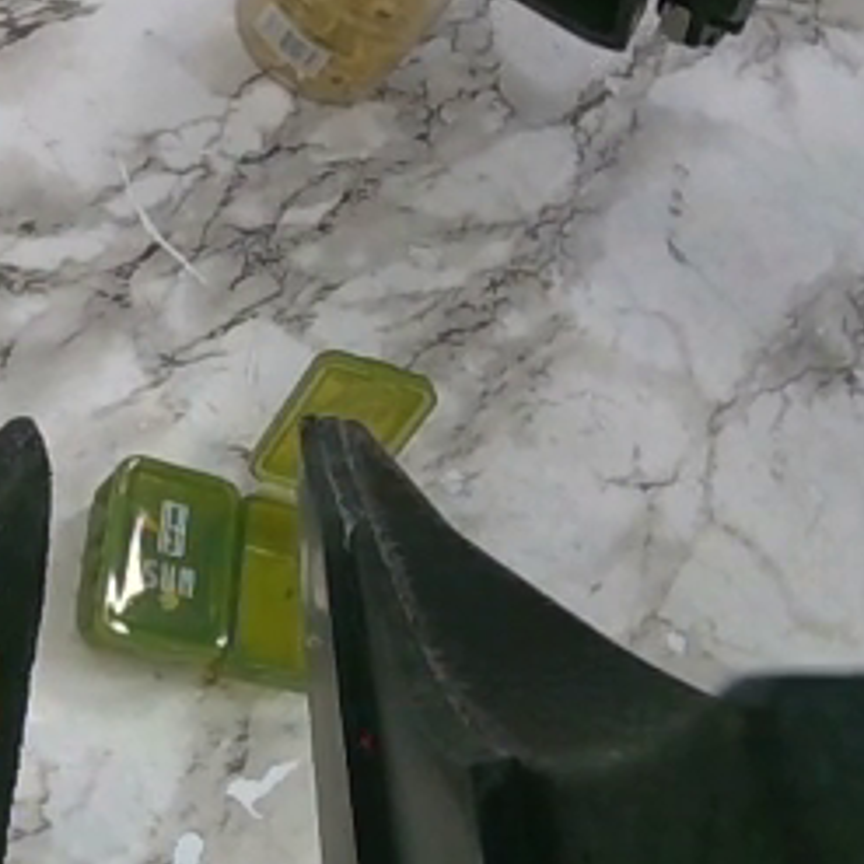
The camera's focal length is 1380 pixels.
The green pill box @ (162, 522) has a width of 1.2 in.
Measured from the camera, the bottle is 14.7 in away.
